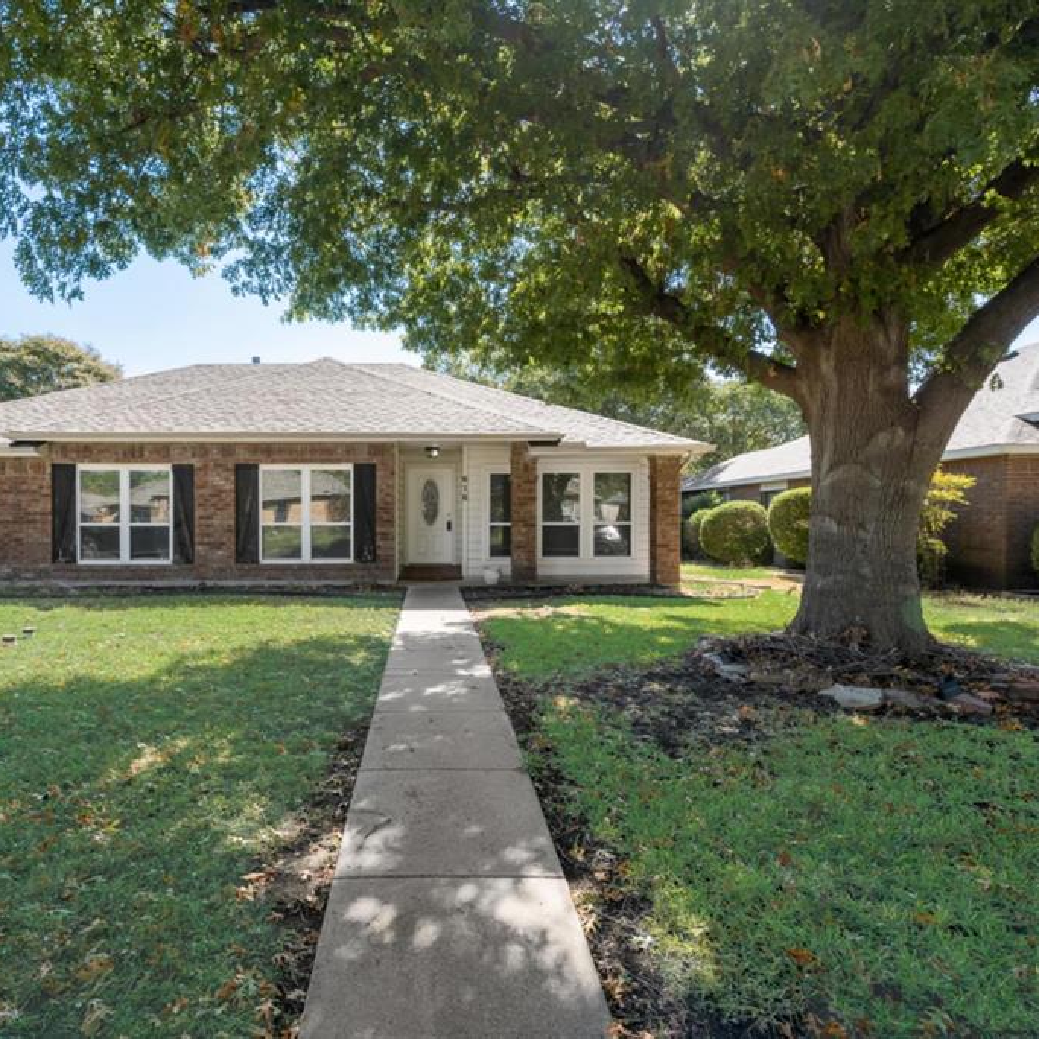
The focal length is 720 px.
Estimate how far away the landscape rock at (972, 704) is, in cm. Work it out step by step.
Edges: (945, 700), (993, 708)
True span ≈ 36.4 cm
Span in the image = √((993 − 945)² + (708 − 700)²) = 49 px
Distance from the camera = focal length × true span ÷ span in the image = 720 × 36.4 ÷ 49 = 534.9 cm
